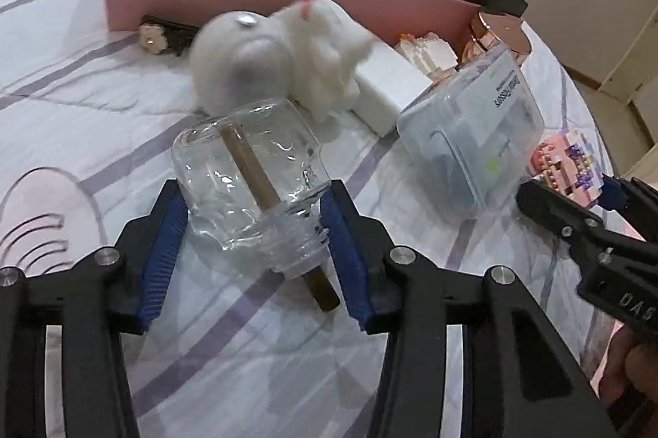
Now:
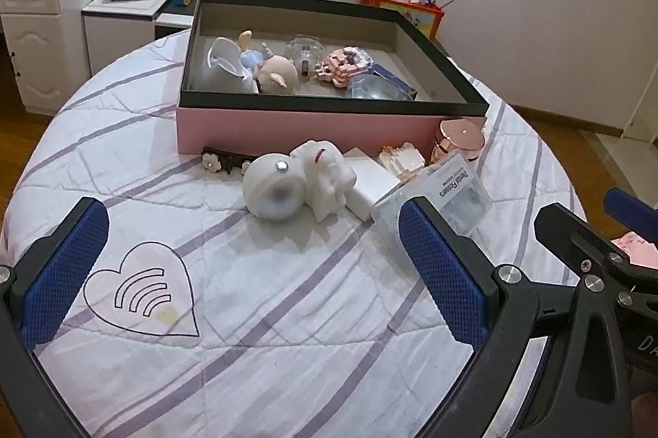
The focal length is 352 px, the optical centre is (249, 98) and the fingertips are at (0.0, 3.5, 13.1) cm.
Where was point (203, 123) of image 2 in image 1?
out of view
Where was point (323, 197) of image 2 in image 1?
[320, 75]
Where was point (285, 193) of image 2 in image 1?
[260, 75]
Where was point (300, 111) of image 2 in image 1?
out of view
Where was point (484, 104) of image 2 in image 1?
[521, 2]
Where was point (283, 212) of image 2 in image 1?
[257, 109]
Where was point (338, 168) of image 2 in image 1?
[343, 26]
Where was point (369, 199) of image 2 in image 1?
[392, 103]
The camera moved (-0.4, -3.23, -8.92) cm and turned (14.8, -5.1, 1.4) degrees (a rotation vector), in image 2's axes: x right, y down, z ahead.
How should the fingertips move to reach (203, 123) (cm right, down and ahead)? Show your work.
Same point in image 1: out of view, so can't triangulate
Depth ≈ 26.0 cm
Right of the camera = (x − centre x) × depth ÷ focal length = (203 − 249) × 26.0 ÷ 352 = -3.4 cm
Down from the camera = (y − centre y) × depth ÷ focal length = (123 − 98) × 26.0 ÷ 352 = 1.8 cm
Offset = (right, down, depth) − fingertips = (-3.4, 1.8, 26.0) − (0.0, 3.5, 13.1) = (-3.4, -1.7, 12.9) cm
If I closed now, would that point be between the fingertips? no
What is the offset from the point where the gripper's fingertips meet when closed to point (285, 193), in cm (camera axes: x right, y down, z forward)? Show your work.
Same point in image 1: (260, 75)
Lens distortion: too large to triangulate
Depth ≈ 21.3 cm
Right of the camera ≈ 2.2 cm
Down from the camera ≈ 5.9 cm
Offset = (right, down, depth) − fingertips = (2.2, 5.9, 21.3) − (0.0, 3.5, 13.1) = (2.2, 2.4, 8.2) cm
If I closed now, would that point be between the fingertips? no
